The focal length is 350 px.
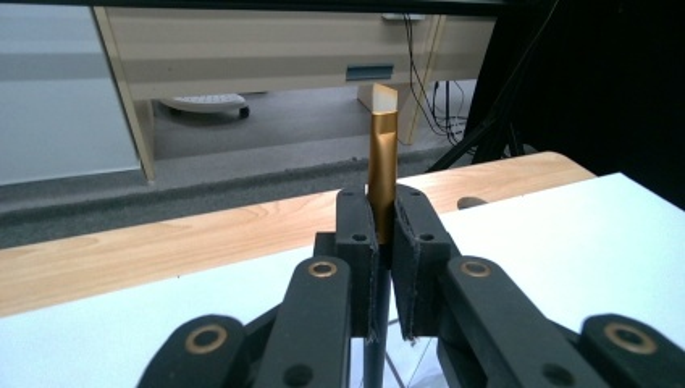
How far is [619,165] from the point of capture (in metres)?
1.212

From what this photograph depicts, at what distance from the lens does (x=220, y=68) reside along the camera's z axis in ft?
3.917

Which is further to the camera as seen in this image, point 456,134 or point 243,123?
point 456,134

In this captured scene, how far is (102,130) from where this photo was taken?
112.3cm

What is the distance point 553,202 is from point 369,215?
0.429m

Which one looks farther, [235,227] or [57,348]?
[235,227]

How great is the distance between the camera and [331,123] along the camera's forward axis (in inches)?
71.16

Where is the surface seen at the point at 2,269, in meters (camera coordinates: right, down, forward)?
(-0.297, 0.065, 0.305)

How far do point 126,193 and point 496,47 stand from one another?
4.705 feet

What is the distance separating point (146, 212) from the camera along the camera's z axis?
3.865ft

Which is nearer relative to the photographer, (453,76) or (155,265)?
(155,265)

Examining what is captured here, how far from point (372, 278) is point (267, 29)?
1254 millimetres

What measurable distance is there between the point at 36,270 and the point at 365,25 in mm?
1248

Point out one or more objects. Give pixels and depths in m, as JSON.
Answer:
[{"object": "brush", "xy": [383, 173], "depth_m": 0.095}]

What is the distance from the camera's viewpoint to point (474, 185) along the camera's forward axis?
1.587 ft

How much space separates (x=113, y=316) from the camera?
0.867 feet

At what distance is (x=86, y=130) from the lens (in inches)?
43.40

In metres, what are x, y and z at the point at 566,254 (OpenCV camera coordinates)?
(0.234, 0.063, 0.366)
